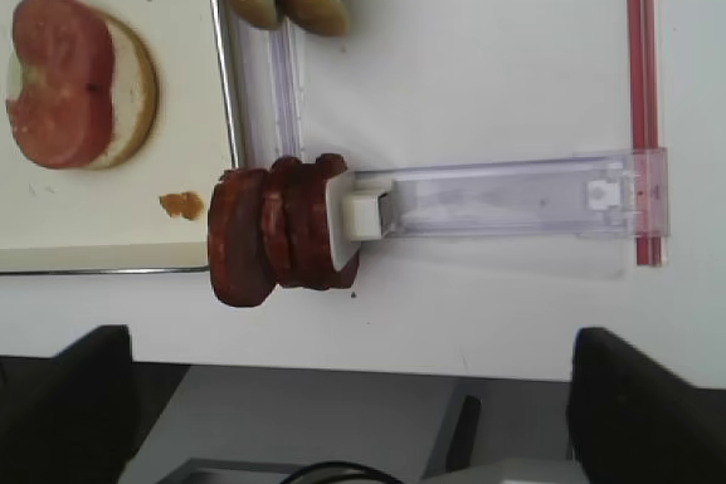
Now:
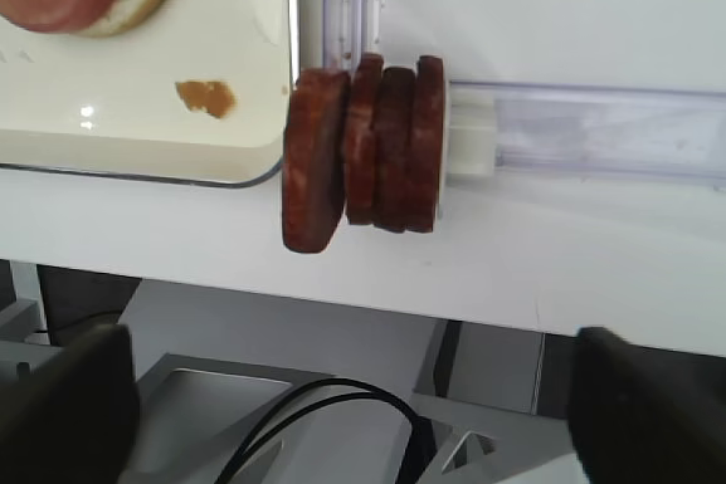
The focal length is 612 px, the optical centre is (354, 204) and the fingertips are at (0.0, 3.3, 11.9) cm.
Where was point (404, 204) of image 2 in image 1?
[312, 262]
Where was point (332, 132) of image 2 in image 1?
[251, 212]
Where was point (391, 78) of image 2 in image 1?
[300, 171]
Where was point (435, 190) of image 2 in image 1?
[330, 248]
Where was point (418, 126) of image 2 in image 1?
[315, 202]
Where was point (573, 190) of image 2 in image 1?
[468, 249]
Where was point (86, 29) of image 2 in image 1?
[90, 164]
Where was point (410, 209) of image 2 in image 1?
[318, 266]
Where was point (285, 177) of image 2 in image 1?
[210, 244]
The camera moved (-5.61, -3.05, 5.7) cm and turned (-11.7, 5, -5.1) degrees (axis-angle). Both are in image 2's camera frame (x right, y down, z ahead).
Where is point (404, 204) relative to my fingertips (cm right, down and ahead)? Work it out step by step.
In image 1: (312, 262)
Lens distortion: small
Without the rotation = (312, 262) rotated by (11.7, -5, 5.1) degrees = (258, 130)
Shift in x = 258 - 404 = -146 px
Pixels from centre = 258 - 354 = -96 px
Depth = (focal length × move right - pixels from centre × move ahead) / shift = (612 × (-5.61) - (-96) × 5.7) / (-146) = (-3433.32 - (-547.2)) / (-146) = -2886.12 / (-146) = 19.8 cm
Right of the camera = (x - centre x) × depth / focal length = (404 - 354) × 19.8 / 612 = 1.6 cm
Down from the camera = (y - centre y) × depth / focal length = (204 - 204) × 19.8 / 612 = 0.0 cm
From the fingertips = (right, down, depth) - fingertips = (1.6, 0.0, 19.8) - (0.0, 3.3, 11.9) = (1.6, -3.3, 7.9) cm
Would the fingertips close on that exact spot? no
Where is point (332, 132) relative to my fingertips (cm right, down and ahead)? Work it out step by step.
In image 1: (251, 212)
Lens distortion: small
Without the rotation = (251, 212) rotated by (11.7, -5, 5.1) degrees = (198, 72)
Shift in x = 198 - 332 = -134 px
Pixels from centre = 198 - 354 = -156 px
Depth = (focal length × move right - pixels from centre × move ahead) / shift = (612 × (-5.61) - (-156) × 5.7) / (-134) = (-3433.32 - (-889.2)) / (-134) = -2544.12 / (-134) = 19.0 cm
Right of the camera = (x - centre x) × depth / focal length = (332 - 354) × 19.0 / 612 = -0.7 cm
Down from the camera = (y - centre y) × depth / focal length = (132 - 204) × 19.0 / 612 = -2.2 cm
From the fingertips = (right, down, depth) - fingertips = (-0.7, -2.2, 19.0) - (0.0, 3.3, 11.9) = (-0.7, -5.5, 7.1) cm
Would the fingertips close on that exact spot? no
